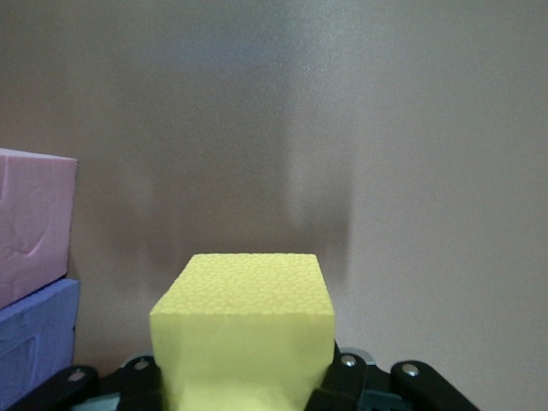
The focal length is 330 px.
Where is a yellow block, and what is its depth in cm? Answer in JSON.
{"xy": [242, 327], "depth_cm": 10.5}
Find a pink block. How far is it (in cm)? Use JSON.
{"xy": [37, 181], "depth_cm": 13.8}
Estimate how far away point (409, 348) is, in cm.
18.3
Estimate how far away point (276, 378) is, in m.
0.11
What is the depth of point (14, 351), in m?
0.13
